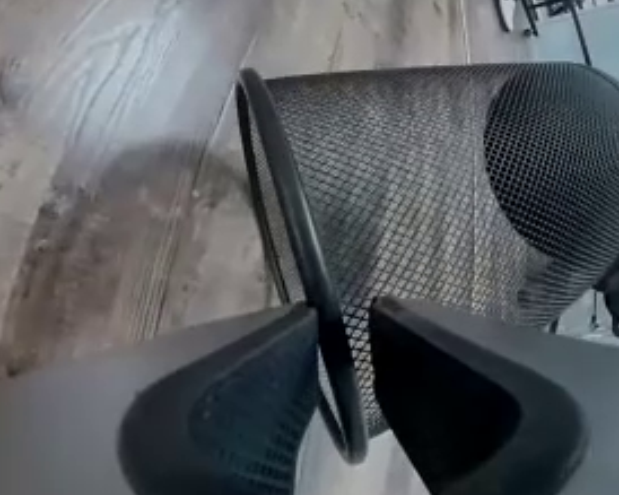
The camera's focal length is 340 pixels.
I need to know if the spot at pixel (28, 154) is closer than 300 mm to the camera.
yes
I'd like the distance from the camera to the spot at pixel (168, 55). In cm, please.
24.4 cm
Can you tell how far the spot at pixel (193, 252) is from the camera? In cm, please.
28.3 cm
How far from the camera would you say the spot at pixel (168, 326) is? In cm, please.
27.3 cm
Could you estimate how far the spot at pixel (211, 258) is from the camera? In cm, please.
29.6 cm
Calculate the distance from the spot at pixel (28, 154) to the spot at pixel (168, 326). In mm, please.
160 mm
